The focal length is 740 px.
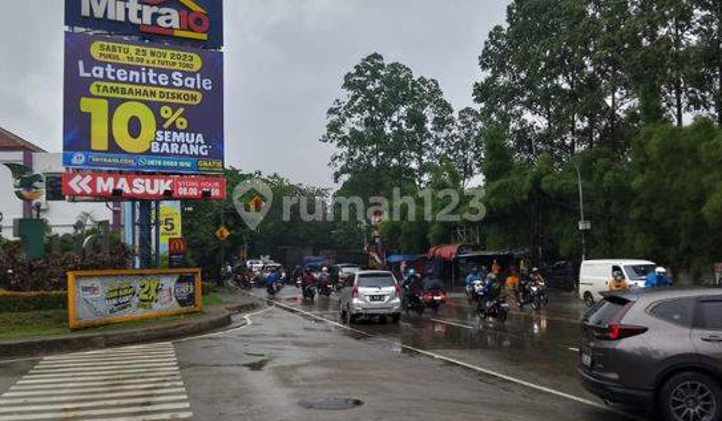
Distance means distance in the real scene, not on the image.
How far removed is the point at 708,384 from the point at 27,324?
17080mm

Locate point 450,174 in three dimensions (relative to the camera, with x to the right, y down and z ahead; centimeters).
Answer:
(652, -263, 5390)

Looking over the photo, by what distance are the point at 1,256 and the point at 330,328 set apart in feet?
33.2

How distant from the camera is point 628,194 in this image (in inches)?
1490

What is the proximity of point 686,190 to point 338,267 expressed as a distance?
20668 mm

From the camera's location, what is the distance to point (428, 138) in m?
66.2

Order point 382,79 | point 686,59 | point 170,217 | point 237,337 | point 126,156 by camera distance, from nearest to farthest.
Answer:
1. point 237,337
2. point 126,156
3. point 686,59
4. point 170,217
5. point 382,79

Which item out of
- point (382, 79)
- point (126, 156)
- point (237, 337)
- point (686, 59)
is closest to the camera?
point (237, 337)

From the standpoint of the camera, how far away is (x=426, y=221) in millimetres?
56929

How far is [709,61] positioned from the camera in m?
35.0

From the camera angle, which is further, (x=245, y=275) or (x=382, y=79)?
(x=382, y=79)

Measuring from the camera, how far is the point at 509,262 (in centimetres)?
4217

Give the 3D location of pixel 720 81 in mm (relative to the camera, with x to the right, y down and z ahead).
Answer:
(17513, -6295, 35935)

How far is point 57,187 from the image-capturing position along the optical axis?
48.4m

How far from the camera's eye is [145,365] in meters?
13.8

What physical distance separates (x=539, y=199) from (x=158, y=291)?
25.6 m

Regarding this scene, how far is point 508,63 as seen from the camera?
164 feet

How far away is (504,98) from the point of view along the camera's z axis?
49748mm

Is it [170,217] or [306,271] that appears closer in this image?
[306,271]

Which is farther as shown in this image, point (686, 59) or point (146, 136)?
point (686, 59)

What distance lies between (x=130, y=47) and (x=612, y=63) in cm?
2616

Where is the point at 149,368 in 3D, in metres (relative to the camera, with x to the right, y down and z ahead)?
(-3.84, 2.87, 13.38)

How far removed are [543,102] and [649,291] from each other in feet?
131
